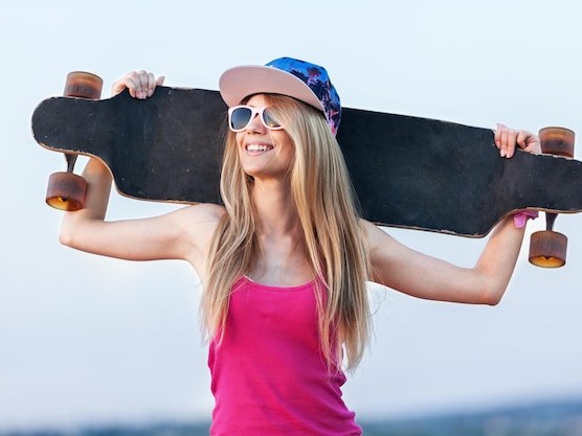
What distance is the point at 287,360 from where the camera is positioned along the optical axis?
3.09 m

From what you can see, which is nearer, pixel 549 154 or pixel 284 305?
pixel 284 305

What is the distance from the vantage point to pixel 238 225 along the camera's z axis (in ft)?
10.8

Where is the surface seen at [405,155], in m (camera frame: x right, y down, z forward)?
(0.40, -0.22, 3.74)

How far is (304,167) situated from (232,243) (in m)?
0.31

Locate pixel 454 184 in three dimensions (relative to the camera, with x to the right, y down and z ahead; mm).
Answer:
(569, -116, 3748)

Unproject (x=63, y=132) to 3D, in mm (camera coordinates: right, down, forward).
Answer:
(-724, -273, 3436)

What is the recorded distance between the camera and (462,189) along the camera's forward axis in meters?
3.74

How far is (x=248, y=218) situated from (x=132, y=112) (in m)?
0.58

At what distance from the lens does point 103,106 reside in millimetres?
3487

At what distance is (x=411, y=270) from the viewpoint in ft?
11.3

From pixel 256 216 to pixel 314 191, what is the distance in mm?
203

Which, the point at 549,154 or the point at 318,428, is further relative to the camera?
the point at 549,154

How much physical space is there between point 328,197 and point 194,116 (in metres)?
0.58

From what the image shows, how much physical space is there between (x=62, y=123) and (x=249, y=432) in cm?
117

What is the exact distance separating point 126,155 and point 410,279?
1.01 m

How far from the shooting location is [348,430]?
3.18 metres

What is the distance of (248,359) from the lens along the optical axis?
308cm

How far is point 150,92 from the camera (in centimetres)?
358

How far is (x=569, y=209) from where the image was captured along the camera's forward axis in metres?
3.64
